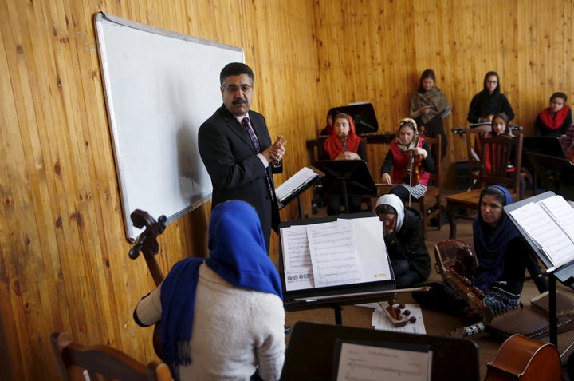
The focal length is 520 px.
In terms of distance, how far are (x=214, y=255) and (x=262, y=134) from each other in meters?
1.78

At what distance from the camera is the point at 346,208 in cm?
367

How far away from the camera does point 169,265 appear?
277 cm

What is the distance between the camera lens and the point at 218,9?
362cm

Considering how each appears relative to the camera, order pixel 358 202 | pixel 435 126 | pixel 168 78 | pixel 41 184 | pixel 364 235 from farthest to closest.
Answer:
pixel 435 126 > pixel 358 202 > pixel 168 78 > pixel 364 235 > pixel 41 184

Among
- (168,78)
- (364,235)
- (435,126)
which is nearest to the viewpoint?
(364,235)

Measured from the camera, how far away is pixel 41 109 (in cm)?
183

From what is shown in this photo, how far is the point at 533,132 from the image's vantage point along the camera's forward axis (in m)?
6.78

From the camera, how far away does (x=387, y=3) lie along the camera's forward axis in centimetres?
702

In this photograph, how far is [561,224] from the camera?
2.33 metres

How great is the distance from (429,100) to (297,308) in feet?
17.7

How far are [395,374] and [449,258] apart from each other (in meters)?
2.45

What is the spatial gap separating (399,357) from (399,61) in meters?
6.43

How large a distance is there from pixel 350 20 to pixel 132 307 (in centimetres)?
577

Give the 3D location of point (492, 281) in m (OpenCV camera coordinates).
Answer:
(1.24, 0.55, 3.14)

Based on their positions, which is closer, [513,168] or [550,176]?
[550,176]

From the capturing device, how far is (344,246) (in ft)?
6.97

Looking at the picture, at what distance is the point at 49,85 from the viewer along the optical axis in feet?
6.17

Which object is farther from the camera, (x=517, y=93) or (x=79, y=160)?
(x=517, y=93)

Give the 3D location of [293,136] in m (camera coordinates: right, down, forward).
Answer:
(0.07, -0.58, 5.58)

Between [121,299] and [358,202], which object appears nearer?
[121,299]

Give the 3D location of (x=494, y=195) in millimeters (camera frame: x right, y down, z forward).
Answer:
(1277, 29, 3195)

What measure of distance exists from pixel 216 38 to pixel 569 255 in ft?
8.33
